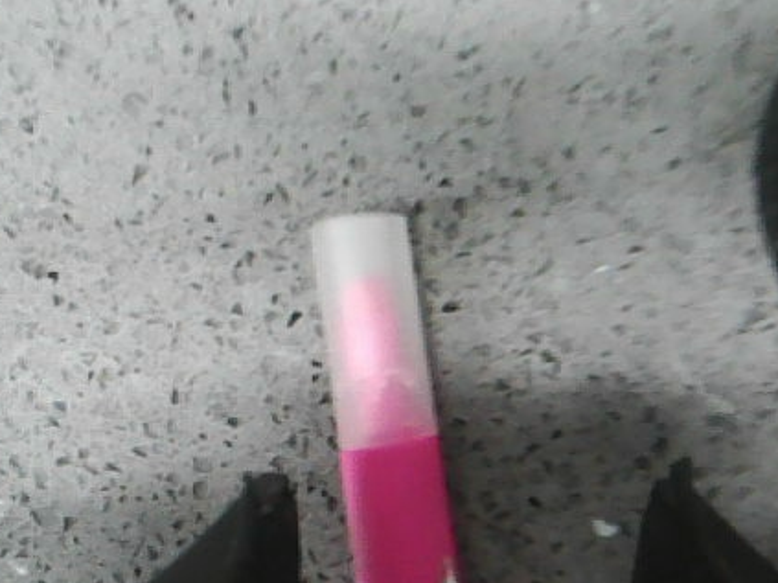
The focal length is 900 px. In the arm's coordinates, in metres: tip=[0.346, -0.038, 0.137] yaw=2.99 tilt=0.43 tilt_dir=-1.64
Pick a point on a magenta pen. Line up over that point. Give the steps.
Magenta pen: at (403, 543)
Going straight down, the gripper lands at: (472, 505)
Error right in the picture ~ -0.010 m
Error up in the picture ~ -0.003 m
Picture right, in the arm's axes = (cos(yaw), sin(yaw)) = (cos(2.99), sin(2.99)) = (-0.989, 0.151)
Picture up, in the arm's axes = (-sin(yaw), cos(yaw)) = (-0.151, -0.989)
Move = error right * picture right + error up * picture up = -0.010 * (-0.989, 0.151) + (-0.003) * (-0.151, -0.989) = (0.010, 0.001) m
Goal = tip + move = (0.346, -0.038) + (0.010, 0.001) = (0.356, -0.037) m
Distance to move = sqrt(0.010**2 + 0.001**2) = 0.010 m
Already lined up (within 0.02 m)? 0.010 < 0.02, so yes
